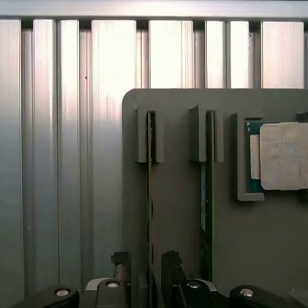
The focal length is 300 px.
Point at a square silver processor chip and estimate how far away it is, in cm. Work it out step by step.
Location: (285, 155)
Opposite edges: (291, 122), (291, 189)
Apparent size = 189 - 122 = 67 px
Physical size: about 4.3 cm
Depth = focal length * physical size / apparent size = 300 * 4.3 / 67 = 19.3 cm
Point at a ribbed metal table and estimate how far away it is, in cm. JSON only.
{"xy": [60, 165], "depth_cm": 20.7}
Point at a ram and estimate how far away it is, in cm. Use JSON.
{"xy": [149, 195], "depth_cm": 18.7}
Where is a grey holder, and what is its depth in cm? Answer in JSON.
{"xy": [181, 226], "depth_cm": 20.2}
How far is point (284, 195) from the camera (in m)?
0.203
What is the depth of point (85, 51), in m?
0.210
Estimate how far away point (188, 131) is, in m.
0.202
